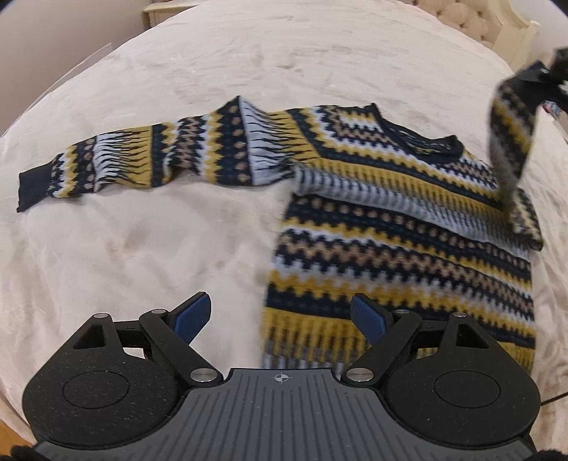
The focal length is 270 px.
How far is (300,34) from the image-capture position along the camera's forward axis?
519mm

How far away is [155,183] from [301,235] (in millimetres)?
172

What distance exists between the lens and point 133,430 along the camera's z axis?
0.122ft

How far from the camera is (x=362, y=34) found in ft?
1.922

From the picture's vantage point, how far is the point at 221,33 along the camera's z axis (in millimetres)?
480

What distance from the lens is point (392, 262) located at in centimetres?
24.4

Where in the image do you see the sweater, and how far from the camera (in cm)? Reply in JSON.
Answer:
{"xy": [390, 220], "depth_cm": 28.3}

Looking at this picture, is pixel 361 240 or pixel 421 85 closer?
pixel 361 240

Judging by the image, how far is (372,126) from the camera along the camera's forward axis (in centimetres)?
35.8

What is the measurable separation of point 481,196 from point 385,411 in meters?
0.427

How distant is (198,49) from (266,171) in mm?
392

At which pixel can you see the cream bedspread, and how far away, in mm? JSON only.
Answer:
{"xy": [141, 266], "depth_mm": 231}

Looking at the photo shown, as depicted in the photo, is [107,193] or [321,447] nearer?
[321,447]

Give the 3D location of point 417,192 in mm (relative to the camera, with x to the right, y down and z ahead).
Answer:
(176, -60, 309)

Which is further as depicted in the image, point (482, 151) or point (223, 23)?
point (223, 23)

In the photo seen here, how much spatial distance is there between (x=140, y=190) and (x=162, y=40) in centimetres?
47.9

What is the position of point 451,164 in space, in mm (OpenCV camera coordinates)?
(273, -121, 352)

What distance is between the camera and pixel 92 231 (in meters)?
0.236

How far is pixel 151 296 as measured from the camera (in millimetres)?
219
